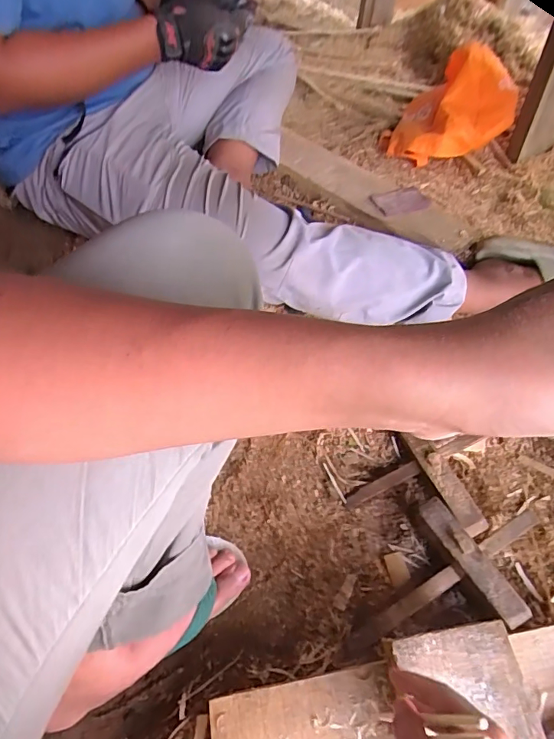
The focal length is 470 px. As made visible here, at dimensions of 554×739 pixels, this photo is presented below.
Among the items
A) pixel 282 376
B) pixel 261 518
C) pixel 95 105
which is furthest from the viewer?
pixel 95 105

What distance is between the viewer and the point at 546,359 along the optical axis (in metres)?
0.178

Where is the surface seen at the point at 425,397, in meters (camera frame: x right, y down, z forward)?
(0.059, 0.011, 0.186)

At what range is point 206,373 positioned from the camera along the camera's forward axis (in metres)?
0.202

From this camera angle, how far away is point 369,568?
0.575 m

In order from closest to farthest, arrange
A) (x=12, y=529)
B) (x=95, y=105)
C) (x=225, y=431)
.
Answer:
(x=225, y=431) < (x=12, y=529) < (x=95, y=105)

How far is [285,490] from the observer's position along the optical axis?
64.2 centimetres

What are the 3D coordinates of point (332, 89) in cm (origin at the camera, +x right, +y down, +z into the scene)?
(15.6, -78.4, 132.4)

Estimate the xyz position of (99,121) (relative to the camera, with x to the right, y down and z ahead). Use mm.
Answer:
(-279, -389, 740)

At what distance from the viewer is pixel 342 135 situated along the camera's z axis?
3.838 feet

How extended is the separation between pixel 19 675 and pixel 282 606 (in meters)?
0.342

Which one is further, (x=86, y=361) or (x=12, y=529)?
(x=12, y=529)

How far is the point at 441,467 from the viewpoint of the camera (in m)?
0.588

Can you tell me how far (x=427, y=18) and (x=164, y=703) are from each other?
1.607m

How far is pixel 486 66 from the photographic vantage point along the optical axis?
1.015 m

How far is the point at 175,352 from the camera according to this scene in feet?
0.657

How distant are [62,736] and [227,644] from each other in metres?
0.188

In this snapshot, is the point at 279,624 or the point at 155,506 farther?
the point at 279,624

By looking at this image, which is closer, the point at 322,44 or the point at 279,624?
the point at 279,624

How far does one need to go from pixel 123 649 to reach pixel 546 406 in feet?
1.452

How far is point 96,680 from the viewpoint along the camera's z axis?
0.440 m

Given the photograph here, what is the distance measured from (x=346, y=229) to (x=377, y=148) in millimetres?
535

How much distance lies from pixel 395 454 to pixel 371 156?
790 millimetres
